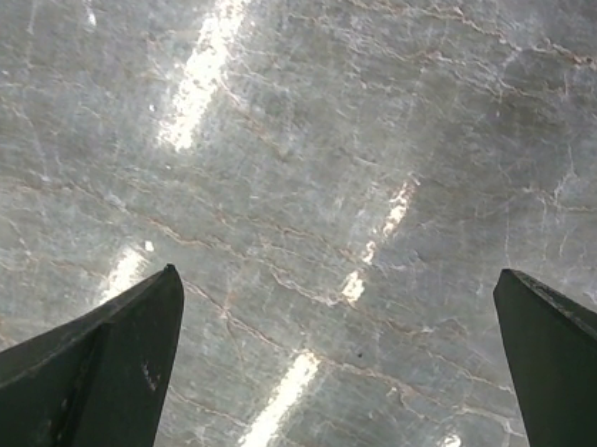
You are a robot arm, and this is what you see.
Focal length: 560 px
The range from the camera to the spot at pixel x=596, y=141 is 0.227 m.
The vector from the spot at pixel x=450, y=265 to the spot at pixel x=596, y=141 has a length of 0.087 m.
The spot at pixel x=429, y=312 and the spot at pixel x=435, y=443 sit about 0.087 m from each other.
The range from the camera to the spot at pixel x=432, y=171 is 0.253 m.
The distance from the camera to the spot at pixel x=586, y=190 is 0.237 m.
